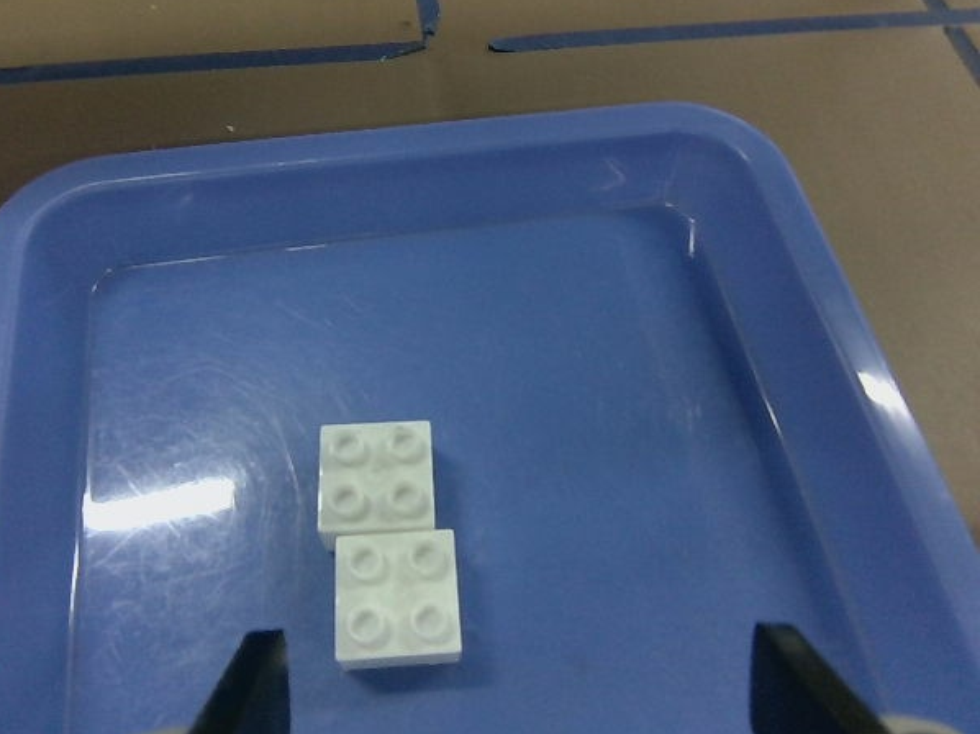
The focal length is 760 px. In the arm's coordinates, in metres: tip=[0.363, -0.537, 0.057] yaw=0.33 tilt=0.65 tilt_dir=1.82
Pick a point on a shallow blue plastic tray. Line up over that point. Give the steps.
Shallow blue plastic tray: pixel (682, 459)
Spot straight below the gripper: (493, 685)
Offset right in the picture: about 0.063 m
Offset up in the picture: about 0.066 m
Picture right, in the arm's axes = (cos(yaw), sin(yaw)) = (cos(0.33), sin(0.33)) = (0.946, 0.324)
Picture up, in the arm's axes = (-sin(yaw), cos(yaw)) = (-0.324, 0.946)
Move = offset right * picture right + offset up * picture up = 0.063 * (0.946, 0.324) + 0.066 * (-0.324, 0.946) = (0.038, 0.083) m
New position = tip + move = (0.363, -0.537) + (0.038, 0.083) = (0.401, -0.454) m
Length of the move = sqrt(0.038^2 + 0.083^2) = 0.091 m
Lined up before the move (within 0.02 m)? 0.091 >= 0.02, so no
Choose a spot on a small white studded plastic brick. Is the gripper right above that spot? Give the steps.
Small white studded plastic brick: pixel (395, 579)
Spot straight below the gripper: (493, 685)
Offset right in the picture: about -0.027 m
Offset up in the picture: about 0.024 m
Picture right, in the arm's axes = (cos(yaw), sin(yaw)) = (cos(0.33), sin(0.33)) = (0.946, 0.324)
Picture up, in the arm's axes = (-sin(yaw), cos(yaw)) = (-0.324, 0.946)
Move = offset right * picture right + offset up * picture up = -0.027 * (0.946, 0.324) + 0.024 * (-0.324, 0.946) = (-0.033, 0.014) m
New position = tip + move = (0.363, -0.537) + (-0.033, 0.014) = (0.330, -0.523) m
Length of the move = sqrt((-0.033)^2 + 0.014^2) = 0.036 m
Lined up (within 0.02 m)? 0.036 >= 0.02, so no
